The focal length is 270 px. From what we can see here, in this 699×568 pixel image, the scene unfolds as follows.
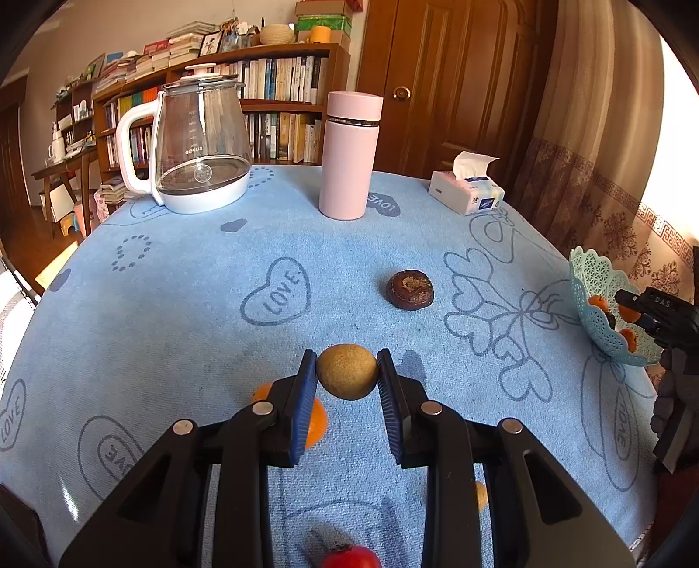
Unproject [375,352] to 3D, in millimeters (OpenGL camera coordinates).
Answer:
(22, -48, -195)

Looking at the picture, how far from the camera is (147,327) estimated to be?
0.171 m

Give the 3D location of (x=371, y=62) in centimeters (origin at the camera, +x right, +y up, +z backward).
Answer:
(10.5, 96.1, -84.1)

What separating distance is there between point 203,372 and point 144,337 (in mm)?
64

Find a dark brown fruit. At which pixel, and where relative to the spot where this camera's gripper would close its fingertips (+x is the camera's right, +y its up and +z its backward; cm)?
(410,289), offset (5.4, 3.4, -9.4)

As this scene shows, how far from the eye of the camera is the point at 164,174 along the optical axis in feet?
0.903

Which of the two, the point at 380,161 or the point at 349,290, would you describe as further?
the point at 380,161

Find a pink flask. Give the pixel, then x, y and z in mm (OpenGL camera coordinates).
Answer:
(349, 157), at (3, 150, -285)

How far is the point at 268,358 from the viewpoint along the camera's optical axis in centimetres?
17.8

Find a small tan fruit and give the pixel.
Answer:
(480, 496)

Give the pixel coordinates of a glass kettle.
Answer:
[196,144]

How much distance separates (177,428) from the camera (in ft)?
0.199

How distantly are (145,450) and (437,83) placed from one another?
4.338 ft

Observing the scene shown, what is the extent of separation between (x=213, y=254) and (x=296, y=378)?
0.668 ft

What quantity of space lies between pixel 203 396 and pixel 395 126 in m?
1.209

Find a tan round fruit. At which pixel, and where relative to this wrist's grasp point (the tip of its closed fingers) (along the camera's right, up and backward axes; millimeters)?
(347,372), offset (0, 1, 25)

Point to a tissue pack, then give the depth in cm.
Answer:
[465, 189], 38.6 cm

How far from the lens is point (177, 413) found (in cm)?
13.2

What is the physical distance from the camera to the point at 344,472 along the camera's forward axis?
12.7cm

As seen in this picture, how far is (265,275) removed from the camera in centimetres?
23.7

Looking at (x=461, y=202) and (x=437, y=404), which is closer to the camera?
(x=437, y=404)

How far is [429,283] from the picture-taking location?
231 mm

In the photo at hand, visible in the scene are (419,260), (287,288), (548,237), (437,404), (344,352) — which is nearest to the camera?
(437,404)
